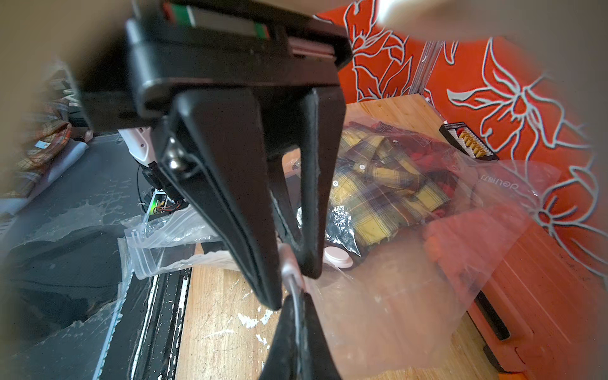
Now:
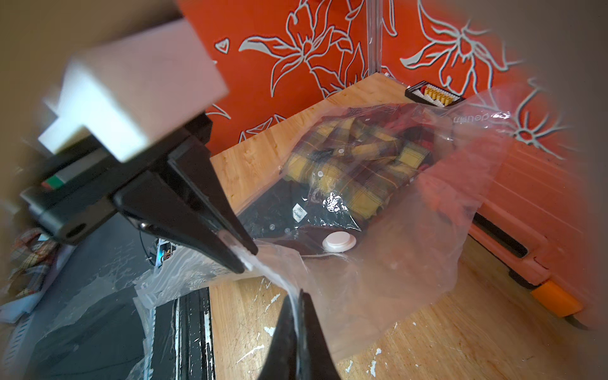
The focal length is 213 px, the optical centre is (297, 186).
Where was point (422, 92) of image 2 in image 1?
[457, 134]
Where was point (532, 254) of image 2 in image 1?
[514, 343]
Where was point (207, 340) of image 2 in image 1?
[180, 305]
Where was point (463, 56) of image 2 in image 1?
[513, 115]
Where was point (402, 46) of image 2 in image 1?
[454, 78]
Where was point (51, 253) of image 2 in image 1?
[45, 164]
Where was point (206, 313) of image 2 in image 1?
[185, 279]
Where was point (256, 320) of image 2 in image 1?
[232, 304]
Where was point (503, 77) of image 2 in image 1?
[546, 153]
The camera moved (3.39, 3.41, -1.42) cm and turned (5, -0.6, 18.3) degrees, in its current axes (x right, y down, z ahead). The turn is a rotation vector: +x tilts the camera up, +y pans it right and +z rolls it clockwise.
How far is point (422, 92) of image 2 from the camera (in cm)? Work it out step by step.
Same point in image 1: (457, 134)
Lens distortion: small, but non-square pixels can throw off triangulation
Estimated depth ≈ 62.1 cm
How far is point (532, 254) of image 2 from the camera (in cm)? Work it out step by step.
Same point in image 1: (514, 343)
Lens distortion: small, but non-square pixels can throw off triangulation
Estimated depth ≈ 28.5 cm
